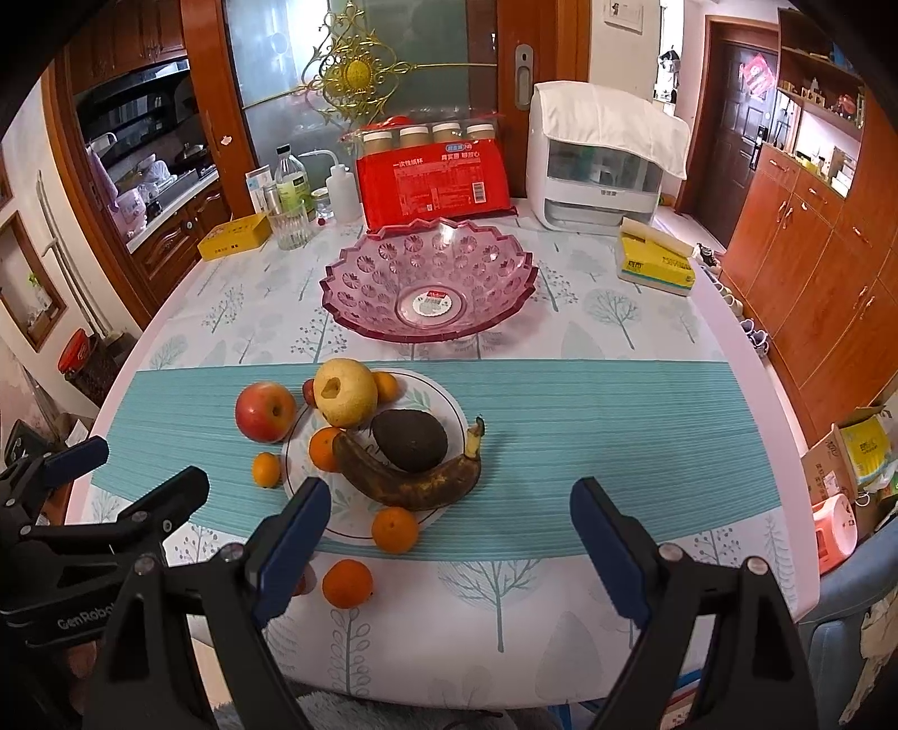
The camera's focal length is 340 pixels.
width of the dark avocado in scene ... 58 mm
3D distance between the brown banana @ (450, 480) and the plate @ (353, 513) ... 104 mm
